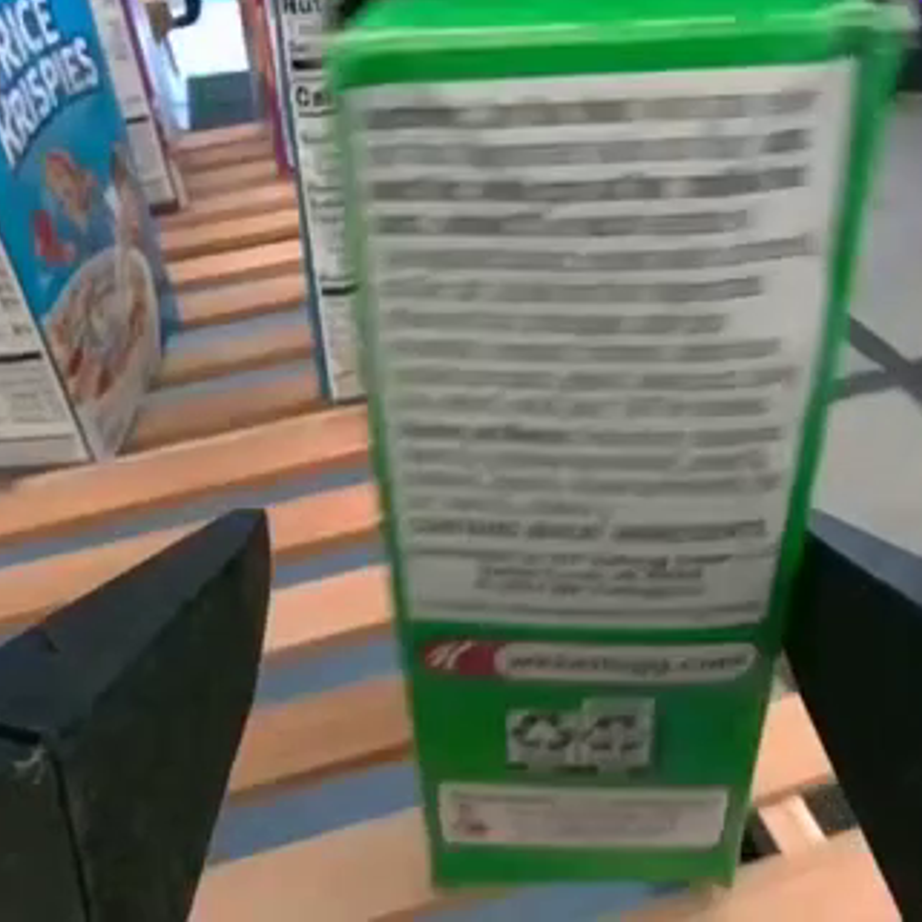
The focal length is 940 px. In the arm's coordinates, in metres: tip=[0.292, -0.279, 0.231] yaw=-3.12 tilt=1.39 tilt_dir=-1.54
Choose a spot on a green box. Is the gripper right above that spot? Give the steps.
Green box: pixel (616, 70)
Going straight down, the gripper lands at: (540, 558)
Gap right in the picture ≈ 0.003 m
Gap up in the picture ≈ -0.014 m (measured parallel to the ground, though from here the point appears above the landing spot)
Picture right, in the arm's axes = (cos(yaw), sin(yaw)) = (cos(-3.12), sin(-3.12)) = (-1.000, -0.022)
Picture up, in the arm's axes = (-sin(yaw), cos(yaw)) = (0.022, -1.000)
Move = gap right * picture right + gap up * picture up = 0.003 * (-1.000, -0.022) + (-0.014) * (0.022, -1.000) = (-0.003, 0.014) m
New position = tip + move = (0.292, -0.279) + (-0.003, 0.014) = (0.289, -0.265) m
Distance to move = sqrt((-0.003)^2 + 0.014^2) = 0.014 m
Lined up (within 0.02 m)? 0.014 < 0.02, so yes
